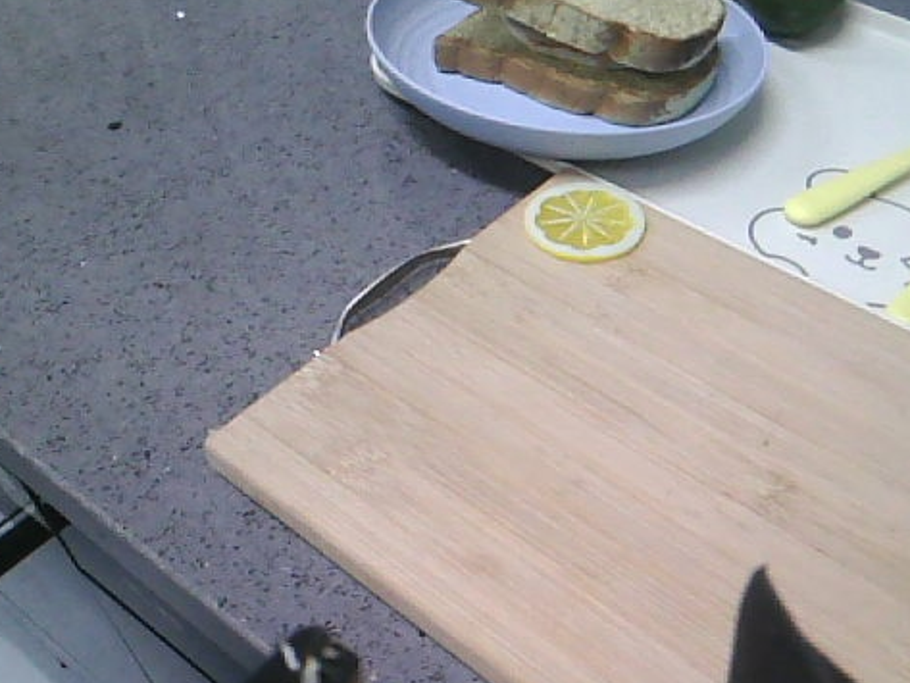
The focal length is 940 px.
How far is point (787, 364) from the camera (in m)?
0.405
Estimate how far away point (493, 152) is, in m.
0.519
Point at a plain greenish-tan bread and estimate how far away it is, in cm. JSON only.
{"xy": [480, 49], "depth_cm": 52.1}
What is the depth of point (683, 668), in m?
0.315
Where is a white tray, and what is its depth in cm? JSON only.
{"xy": [878, 81], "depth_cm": 57.7}
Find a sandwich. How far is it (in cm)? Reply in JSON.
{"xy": [616, 56], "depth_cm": 48.5}
